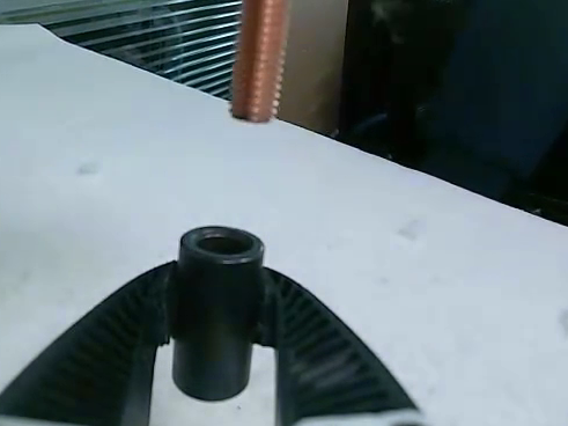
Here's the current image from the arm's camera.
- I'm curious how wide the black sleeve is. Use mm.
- 22mm
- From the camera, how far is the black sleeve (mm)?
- 116mm
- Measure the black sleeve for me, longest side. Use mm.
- 41mm
